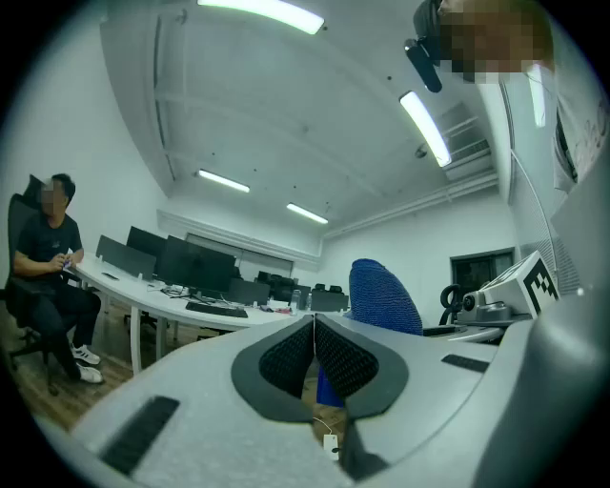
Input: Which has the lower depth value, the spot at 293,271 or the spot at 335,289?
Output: spot at 335,289
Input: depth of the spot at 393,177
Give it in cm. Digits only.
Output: 265
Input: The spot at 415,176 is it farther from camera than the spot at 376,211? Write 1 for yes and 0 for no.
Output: 0
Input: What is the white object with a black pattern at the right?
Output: It is a boxy white object with a black-and-white square marker on it.
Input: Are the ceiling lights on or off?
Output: The ceiling lights are on.
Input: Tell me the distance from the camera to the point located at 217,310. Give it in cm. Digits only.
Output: 88
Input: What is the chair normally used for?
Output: It is used for sitting on.
